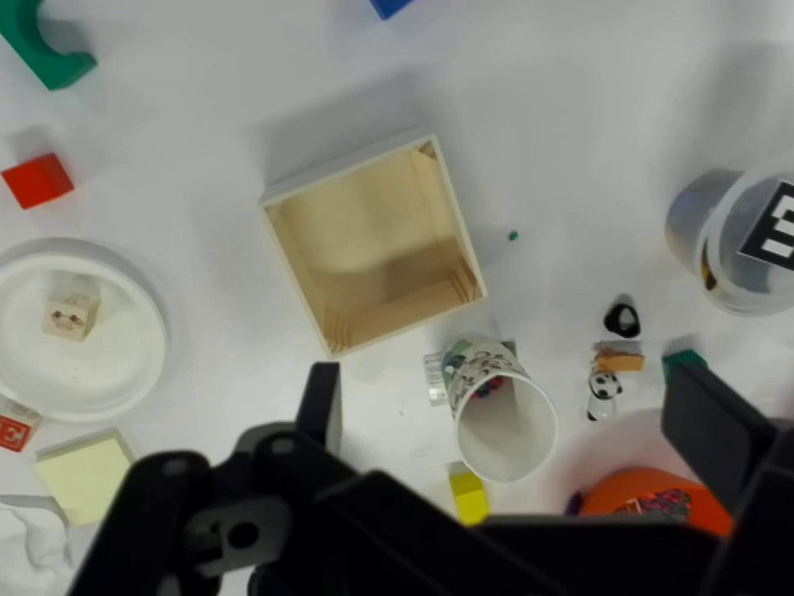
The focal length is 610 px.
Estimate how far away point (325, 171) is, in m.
0.446
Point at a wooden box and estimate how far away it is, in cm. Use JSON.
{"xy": [371, 239], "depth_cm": 49.5}
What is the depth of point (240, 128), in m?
0.455
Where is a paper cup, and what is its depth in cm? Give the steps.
Pixel: (509, 422)
Opposite edges: (485, 336), (518, 480)
Size in pixels = √((518 - 485)² + (480 - 336)²) = 148 px
Real size ≈ 11.7 cm
Depth = focal length × real size / size in pixels = 610 × 11.7 / 148 = 48.2 cm
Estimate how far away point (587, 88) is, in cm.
46.5
